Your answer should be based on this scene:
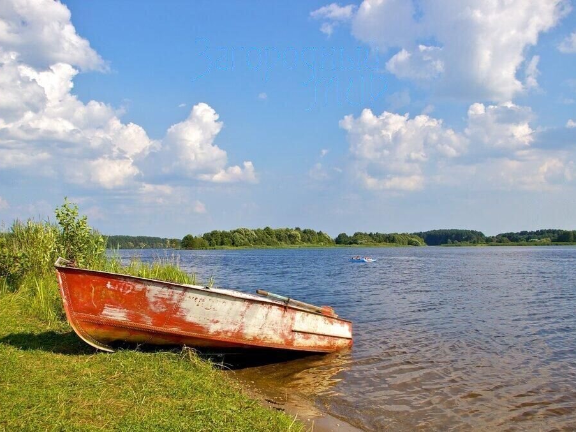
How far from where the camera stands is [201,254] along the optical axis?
72393mm

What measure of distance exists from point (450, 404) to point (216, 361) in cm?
423

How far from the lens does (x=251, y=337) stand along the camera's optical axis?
850 centimetres

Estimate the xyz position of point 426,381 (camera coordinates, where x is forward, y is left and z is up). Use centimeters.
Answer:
(845, -263, -314)

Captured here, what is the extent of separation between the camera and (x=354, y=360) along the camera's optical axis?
992 centimetres

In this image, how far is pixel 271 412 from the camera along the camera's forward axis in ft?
19.1

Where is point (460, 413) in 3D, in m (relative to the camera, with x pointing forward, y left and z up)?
(6.98, -2.70, -3.09)

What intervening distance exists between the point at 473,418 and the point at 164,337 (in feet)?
17.0

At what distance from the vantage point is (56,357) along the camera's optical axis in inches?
279

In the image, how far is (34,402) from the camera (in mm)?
5136

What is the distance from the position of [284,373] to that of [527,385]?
4.61 meters

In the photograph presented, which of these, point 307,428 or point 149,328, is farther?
point 149,328

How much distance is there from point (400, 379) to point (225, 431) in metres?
4.64

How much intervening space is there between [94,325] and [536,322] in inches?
521

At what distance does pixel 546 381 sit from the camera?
859cm

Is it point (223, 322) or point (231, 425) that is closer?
point (231, 425)

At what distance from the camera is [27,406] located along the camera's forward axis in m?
5.03

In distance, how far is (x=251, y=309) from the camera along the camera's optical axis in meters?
8.43

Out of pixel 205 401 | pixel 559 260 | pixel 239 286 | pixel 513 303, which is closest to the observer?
pixel 205 401

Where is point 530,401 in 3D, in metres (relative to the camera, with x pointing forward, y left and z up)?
(7.56, -4.12, -3.15)

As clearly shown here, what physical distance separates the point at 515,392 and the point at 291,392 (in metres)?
4.01

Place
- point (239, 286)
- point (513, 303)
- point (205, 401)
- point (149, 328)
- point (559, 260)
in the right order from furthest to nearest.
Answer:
point (559, 260)
point (239, 286)
point (513, 303)
point (149, 328)
point (205, 401)
